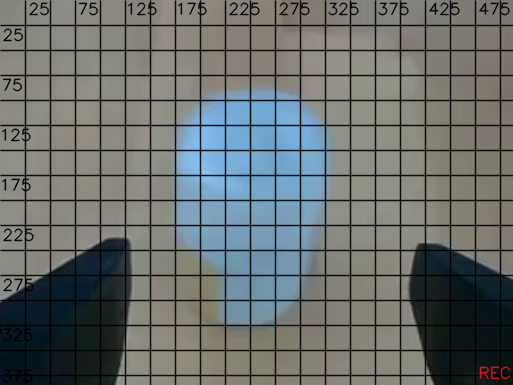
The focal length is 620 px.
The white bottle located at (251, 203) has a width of 31 millimeters.
